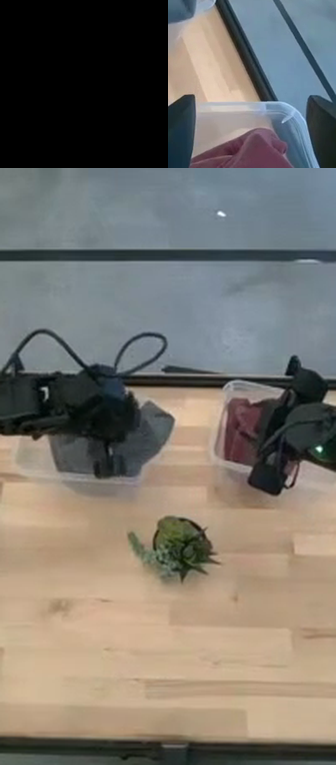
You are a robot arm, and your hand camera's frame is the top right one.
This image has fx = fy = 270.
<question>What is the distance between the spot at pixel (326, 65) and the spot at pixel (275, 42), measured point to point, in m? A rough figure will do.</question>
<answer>approx 0.4 meters</answer>
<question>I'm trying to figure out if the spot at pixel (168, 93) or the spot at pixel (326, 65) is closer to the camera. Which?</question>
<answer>Should be the spot at pixel (168, 93).</answer>
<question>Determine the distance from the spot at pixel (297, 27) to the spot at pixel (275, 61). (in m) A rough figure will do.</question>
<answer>It's about 0.4 meters.</answer>
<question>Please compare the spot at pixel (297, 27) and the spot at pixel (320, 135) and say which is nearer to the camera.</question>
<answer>The spot at pixel (320, 135) is closest.</answer>
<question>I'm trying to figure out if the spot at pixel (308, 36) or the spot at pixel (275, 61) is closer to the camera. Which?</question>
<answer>The spot at pixel (275, 61) sits closer.</answer>
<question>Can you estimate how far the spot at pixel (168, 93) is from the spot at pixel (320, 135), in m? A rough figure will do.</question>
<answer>About 0.3 meters apart.</answer>
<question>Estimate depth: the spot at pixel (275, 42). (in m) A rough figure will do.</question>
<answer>That's 1.9 meters.</answer>
